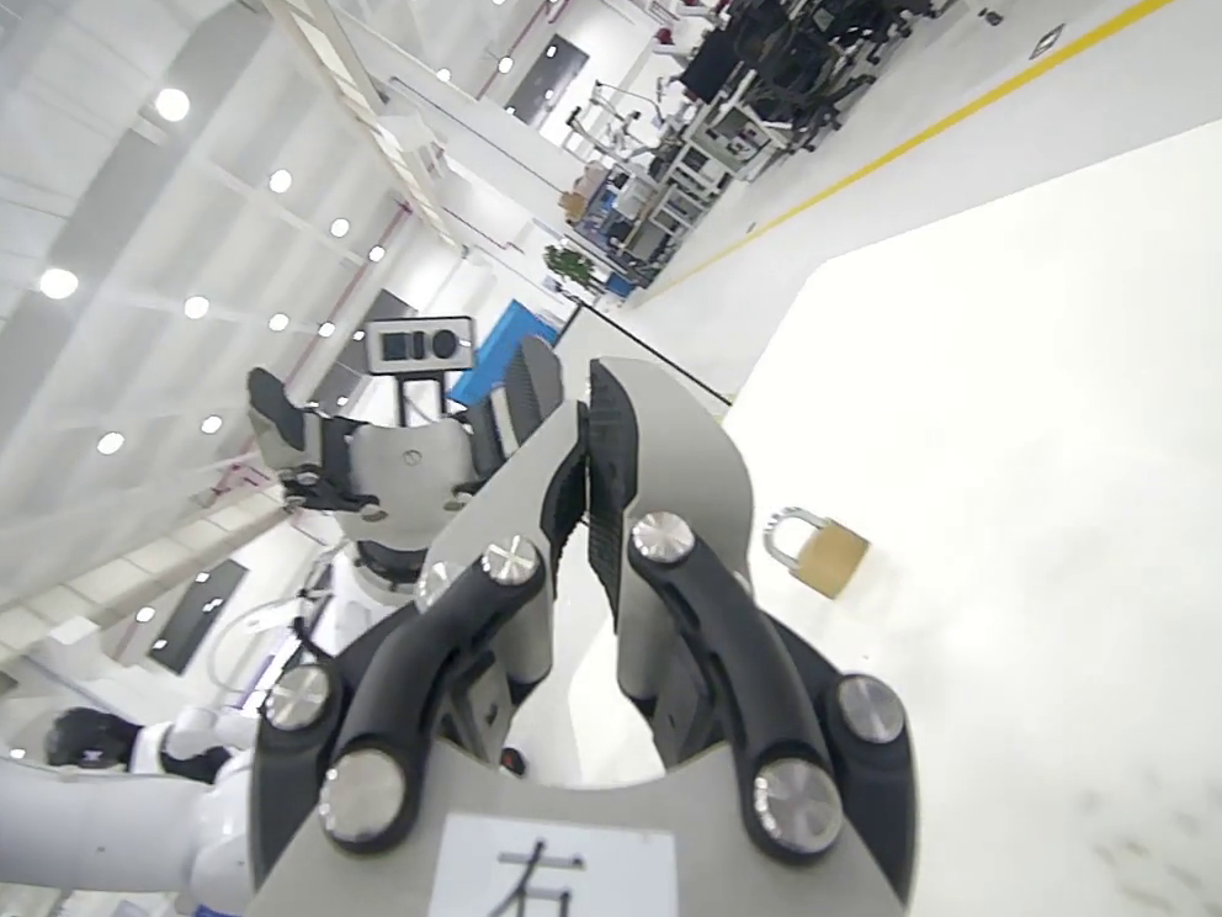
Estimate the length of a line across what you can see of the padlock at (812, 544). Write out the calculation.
Actual size: about 4.3 cm
Edges: (794, 577), (828, 518)
Size in the image = sqrt((828 - 794)^2 + (577 - 518)^2) = 68 px
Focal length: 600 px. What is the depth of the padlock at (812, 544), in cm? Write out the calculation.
Distance = focal length * actual size / size in the image = 600 * 4.3 / 68 = 37.9 cm
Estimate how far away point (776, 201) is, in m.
4.460
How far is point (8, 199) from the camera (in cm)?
309.0
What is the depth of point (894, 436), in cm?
40.8
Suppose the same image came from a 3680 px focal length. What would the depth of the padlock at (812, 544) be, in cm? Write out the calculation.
Distance = focal length * actual size / size in the image = 3680 * 4.3 / 68 = 232.7 cm
